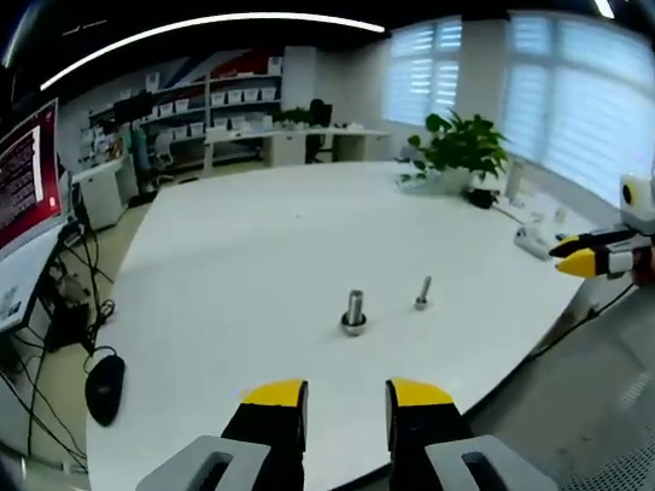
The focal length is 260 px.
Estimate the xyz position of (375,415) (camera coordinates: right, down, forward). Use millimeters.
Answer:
(53, 192, 240)

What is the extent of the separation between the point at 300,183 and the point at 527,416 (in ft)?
3.162

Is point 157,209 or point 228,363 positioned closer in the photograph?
point 228,363

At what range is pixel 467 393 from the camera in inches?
9.90

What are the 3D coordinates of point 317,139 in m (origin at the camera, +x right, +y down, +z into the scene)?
(-0.168, -1.671, 3.780)

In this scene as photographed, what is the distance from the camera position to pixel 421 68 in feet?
9.419

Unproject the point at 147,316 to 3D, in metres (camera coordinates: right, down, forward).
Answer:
(-0.317, 0.115, 0.353)

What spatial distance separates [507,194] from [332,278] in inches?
41.98

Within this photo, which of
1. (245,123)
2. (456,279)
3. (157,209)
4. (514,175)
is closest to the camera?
(456,279)

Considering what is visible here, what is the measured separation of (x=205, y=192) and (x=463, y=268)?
0.912m

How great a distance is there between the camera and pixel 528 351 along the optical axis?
0.968ft

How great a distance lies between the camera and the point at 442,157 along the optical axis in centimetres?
88.2

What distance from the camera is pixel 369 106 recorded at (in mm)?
4215

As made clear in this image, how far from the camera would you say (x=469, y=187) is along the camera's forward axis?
959mm

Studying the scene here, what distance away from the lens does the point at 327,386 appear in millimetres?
275

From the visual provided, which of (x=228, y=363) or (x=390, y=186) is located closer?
(x=228, y=363)

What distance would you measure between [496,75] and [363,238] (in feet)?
9.233

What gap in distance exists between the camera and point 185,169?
176.56 inches

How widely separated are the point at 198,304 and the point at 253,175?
0.823 m

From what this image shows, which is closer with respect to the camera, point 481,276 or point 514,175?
point 481,276

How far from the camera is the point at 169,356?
0.962 ft

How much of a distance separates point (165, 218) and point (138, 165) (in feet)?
11.979

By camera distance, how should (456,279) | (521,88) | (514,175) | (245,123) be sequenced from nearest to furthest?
(456,279), (514,175), (521,88), (245,123)
